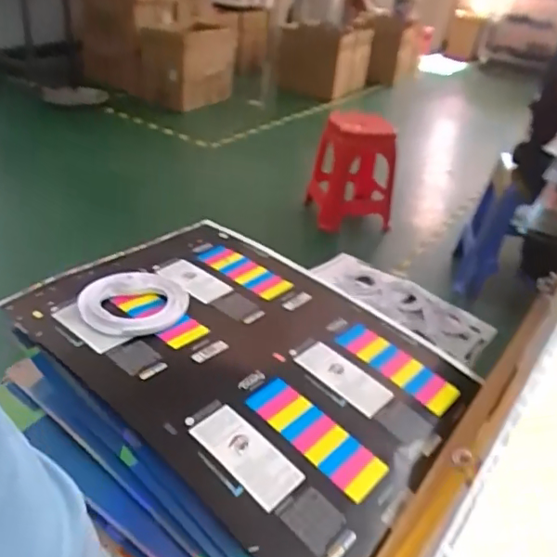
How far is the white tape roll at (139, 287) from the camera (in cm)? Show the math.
Opposite edges: (77, 307), (189, 300)
Actual size ~ 14.7 cm
Apparent size = sqrt((189 - 77)**2 + (307 - 300)**2) = 112 px
Focal length ~ 530 px
Distance from the camera = focal length * actual size / apparent size = 530 * 14.7 / 112 = 69.6 cm
